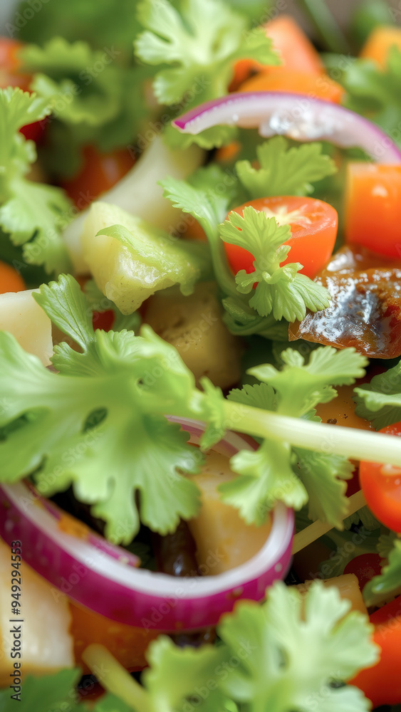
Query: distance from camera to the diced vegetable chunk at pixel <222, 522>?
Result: The diced vegetable chunk at pixel <222, 522> sits about 6.8 inches away.
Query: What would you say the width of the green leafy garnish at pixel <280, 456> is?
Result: roughly 1.3 inches
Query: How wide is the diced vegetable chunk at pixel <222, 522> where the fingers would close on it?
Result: My estimate is 0.6 inches.
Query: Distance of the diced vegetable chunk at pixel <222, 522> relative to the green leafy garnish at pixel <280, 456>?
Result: Best guess: 0.7 inches.
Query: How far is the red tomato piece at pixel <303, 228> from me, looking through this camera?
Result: It's roughly 7.4 inches from the lens.
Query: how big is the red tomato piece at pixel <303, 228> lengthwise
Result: I'd guess 0.9 inches.
